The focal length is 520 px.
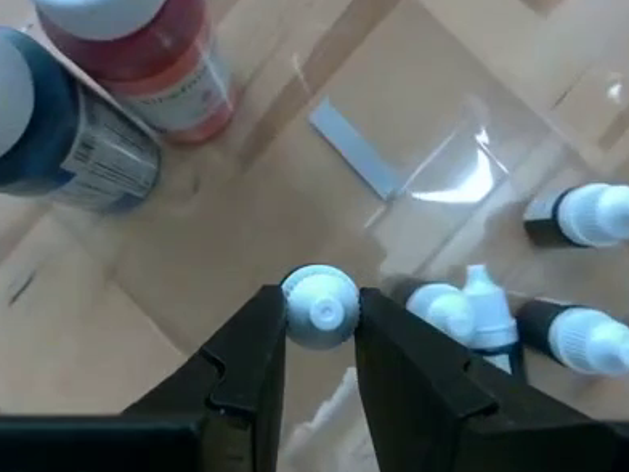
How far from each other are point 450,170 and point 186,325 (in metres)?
0.109

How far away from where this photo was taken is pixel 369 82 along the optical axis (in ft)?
0.619

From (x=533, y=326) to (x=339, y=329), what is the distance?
9.3 centimetres

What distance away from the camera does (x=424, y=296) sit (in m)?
0.147

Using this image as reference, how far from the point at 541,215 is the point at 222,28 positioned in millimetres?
129

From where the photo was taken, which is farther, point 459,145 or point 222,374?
point 459,145

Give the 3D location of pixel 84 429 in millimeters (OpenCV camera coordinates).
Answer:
(-16, 13, 34)

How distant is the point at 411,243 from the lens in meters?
0.187

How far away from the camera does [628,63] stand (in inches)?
7.54

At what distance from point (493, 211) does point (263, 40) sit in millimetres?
103

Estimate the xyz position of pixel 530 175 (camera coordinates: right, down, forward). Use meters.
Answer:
(0.076, -0.022, 0.189)

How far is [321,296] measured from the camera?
0.326ft

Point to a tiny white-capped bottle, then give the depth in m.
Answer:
(316, 305), 0.098 m

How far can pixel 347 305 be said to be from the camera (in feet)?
0.329

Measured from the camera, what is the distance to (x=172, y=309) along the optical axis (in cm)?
18.3

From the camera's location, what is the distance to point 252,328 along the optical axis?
0.275 feet

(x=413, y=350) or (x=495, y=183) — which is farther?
(x=495, y=183)
